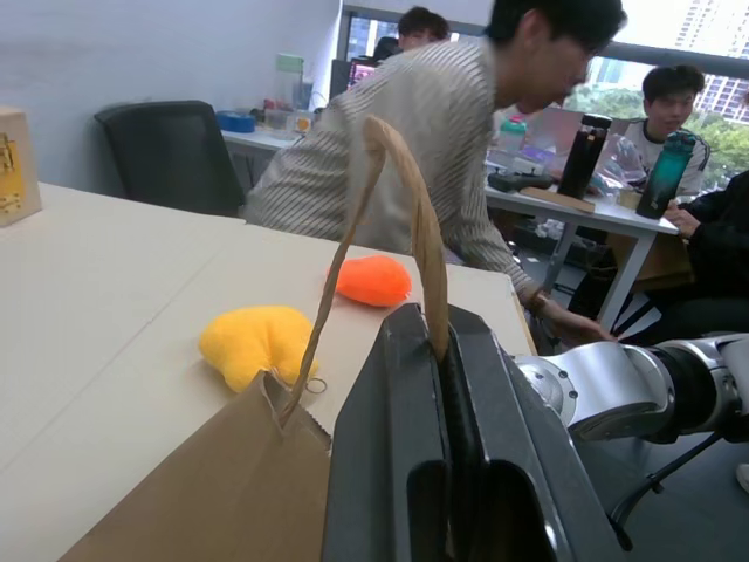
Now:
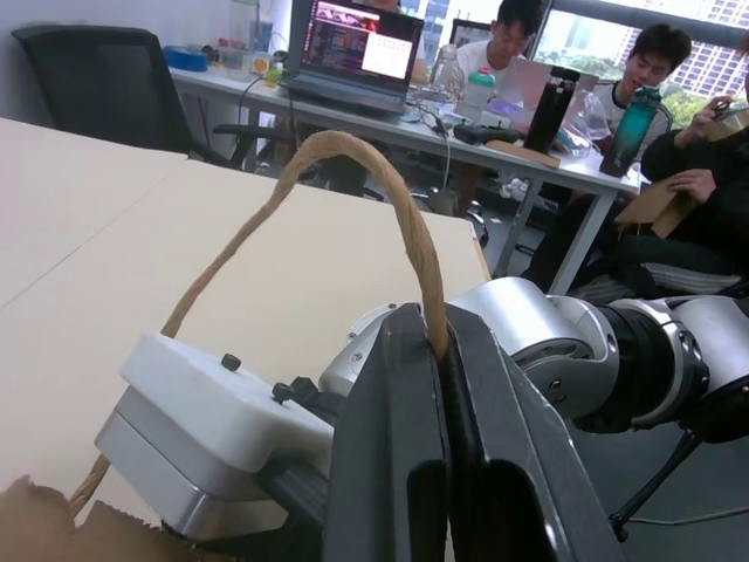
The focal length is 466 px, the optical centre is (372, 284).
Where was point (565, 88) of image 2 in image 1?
[597, 135]
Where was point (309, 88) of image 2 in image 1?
hidden
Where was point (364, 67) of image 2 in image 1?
hidden
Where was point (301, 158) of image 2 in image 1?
moved
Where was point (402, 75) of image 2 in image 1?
hidden
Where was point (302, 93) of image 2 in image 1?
hidden
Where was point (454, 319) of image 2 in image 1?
on the gripper
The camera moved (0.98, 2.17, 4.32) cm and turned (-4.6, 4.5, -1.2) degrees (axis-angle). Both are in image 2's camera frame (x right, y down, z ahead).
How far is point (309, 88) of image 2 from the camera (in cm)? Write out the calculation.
In image 1: hidden, so can't triangulate
Depth ≈ 113.8 cm
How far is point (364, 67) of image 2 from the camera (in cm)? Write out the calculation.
In image 1: hidden, so can't triangulate
Depth ≈ 118.2 cm
